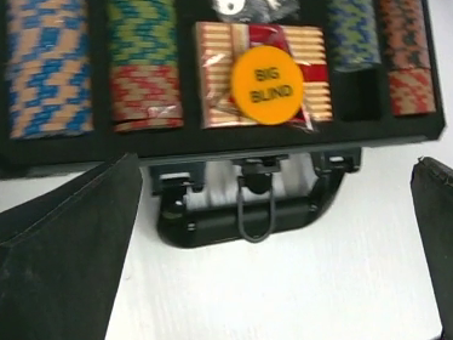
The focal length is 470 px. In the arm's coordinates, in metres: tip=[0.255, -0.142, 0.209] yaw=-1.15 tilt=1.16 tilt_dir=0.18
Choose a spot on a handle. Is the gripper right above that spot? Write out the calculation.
Handle: pixel (246, 208)
Where the gripper would land: (156, 193)
Offset right in the image ≈ 0.069 m
Offset up in the image ≈ -0.008 m
Image right, in the arm's axes = (cos(yaw), sin(yaw)) = (cos(-1.15), sin(-1.15)) = (0.408, -0.913)
Image up, in the arm's axes = (-sin(yaw), cos(yaw)) = (0.913, 0.408)
Move = offset right × image right + offset up × image up = 0.069 × (0.408, -0.913) + (-0.008) × (0.913, 0.408) = (0.021, -0.066) m
Goal = tip + move = (0.255, -0.142) + (0.021, -0.066) = (0.276, -0.208) m
Distance to move = √(0.021² + (-0.066)²) = 0.069 m
Lined up (within 0.02 m)? 0.069 ≥ 0.02, so no
